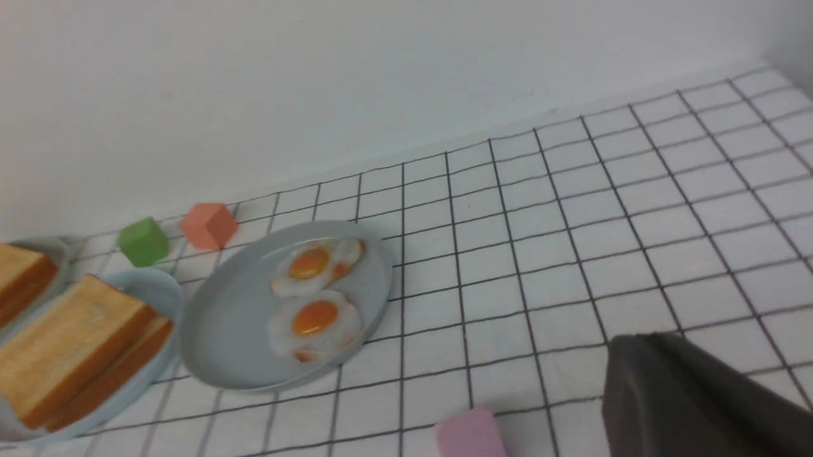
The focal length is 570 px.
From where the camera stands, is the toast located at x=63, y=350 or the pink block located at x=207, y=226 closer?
the toast
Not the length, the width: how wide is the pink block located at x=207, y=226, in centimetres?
5.2 centimetres
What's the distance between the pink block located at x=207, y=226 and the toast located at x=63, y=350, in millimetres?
173 millimetres
